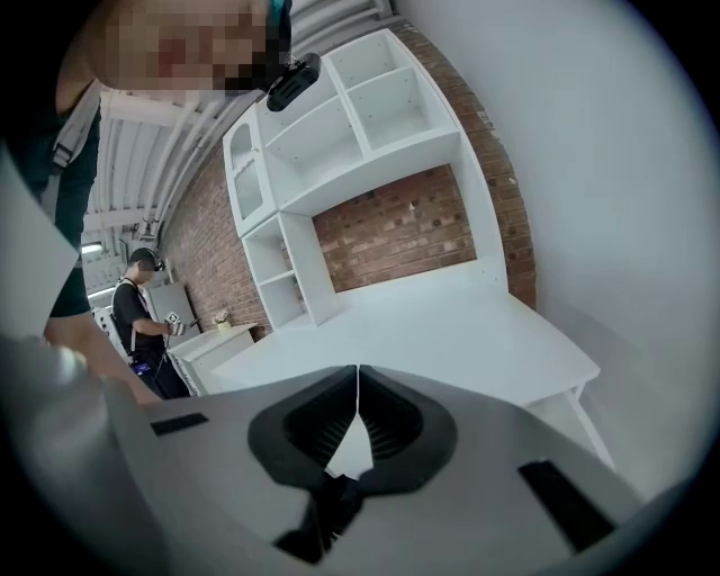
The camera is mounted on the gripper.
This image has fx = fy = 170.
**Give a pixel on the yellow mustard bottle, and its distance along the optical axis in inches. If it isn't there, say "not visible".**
not visible

**How far from the camera would you say the point at (497, 291) is (inches)?**
17.7 inches or so.

**Out of the point at (357, 194) and the point at (455, 300), which one is the farther away?**
The point at (357, 194) is the more distant one.

**Any brick wall in view?**
yes

